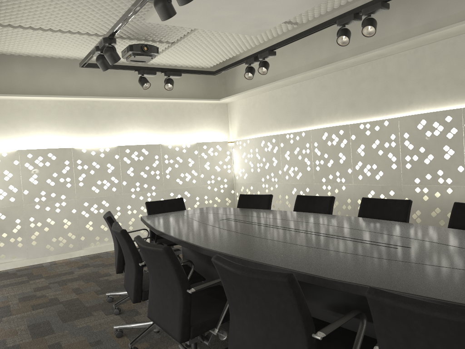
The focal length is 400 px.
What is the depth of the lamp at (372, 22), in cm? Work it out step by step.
Edges: (383, 1), (364, 36)
Physical span ≈ 26.5 cm
Span in pixels = sqrt((383 - 364)^2 + (36 - 1)^2) = 40 px
Depth = focal length * physical span / span in pixels = 400 * 26.5 / 40 = 265.0 cm
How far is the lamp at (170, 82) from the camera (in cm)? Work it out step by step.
Edges: (170, 71), (170, 90)
Physical span ≈ 19.6 cm
Span in pixels = 90 - 71 = 19 px
Depth = focal length * physical span / span in pixels = 400 * 19.6 / 19 = 412.6 cm
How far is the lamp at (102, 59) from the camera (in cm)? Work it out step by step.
Edges: (93, 47), (107, 70)
Physical span ≈ 20.9 cm
Span in pixels = sqrt((107 - 93)^2 + (70 - 47)^2) = 27 px
Depth = focal length * physical span / span in pixels = 400 * 20.9 / 27 = 309.6 cm
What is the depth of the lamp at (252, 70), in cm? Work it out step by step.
Edges: (257, 56), (247, 79)
Physical span ≈ 24.5 cm
Span in pixels = sqrt((257 - 247)^2 + (79 - 56)^2) = 25 px
Depth = focal length * physical span / span in pixels = 400 * 24.5 / 25 = 392.0 cm
